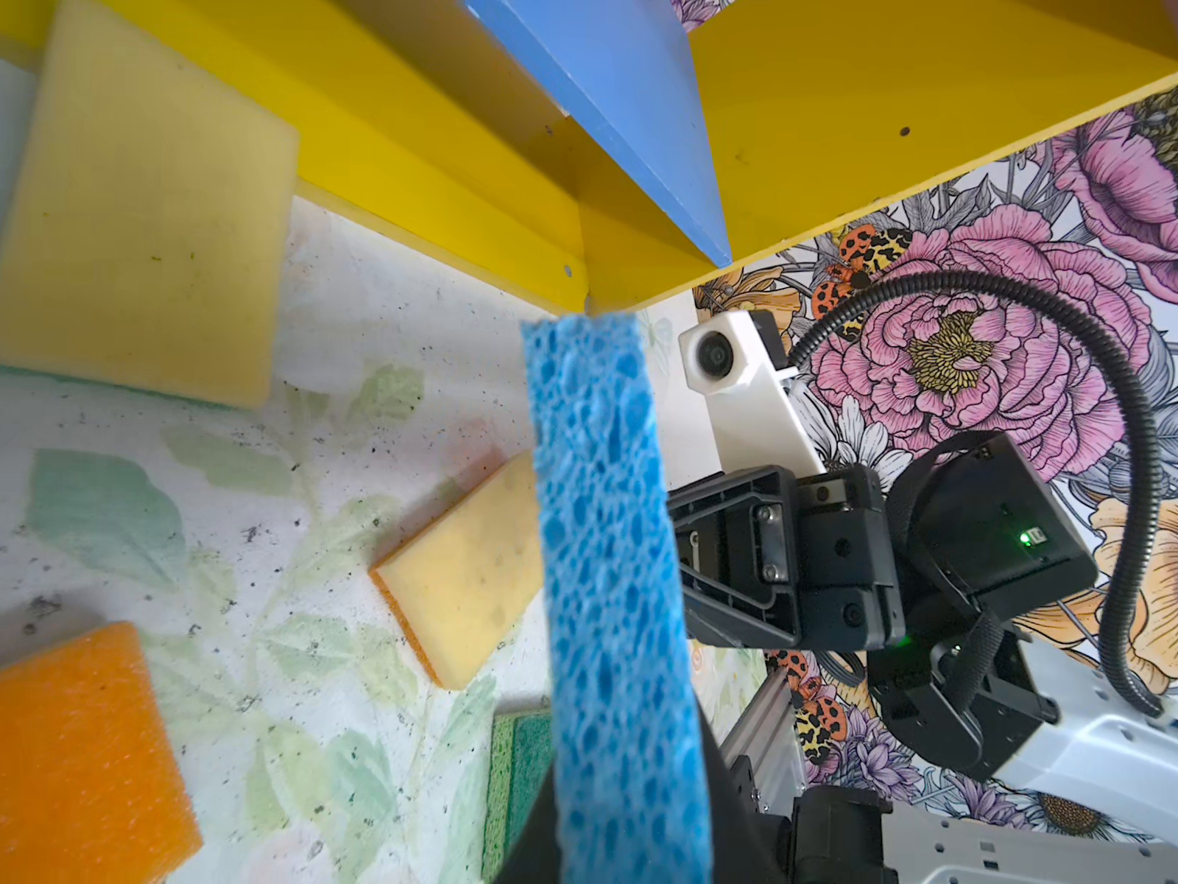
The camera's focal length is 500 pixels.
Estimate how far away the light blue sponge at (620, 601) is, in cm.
6.0
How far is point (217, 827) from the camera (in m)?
0.170
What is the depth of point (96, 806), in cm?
13.6
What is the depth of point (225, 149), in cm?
19.0
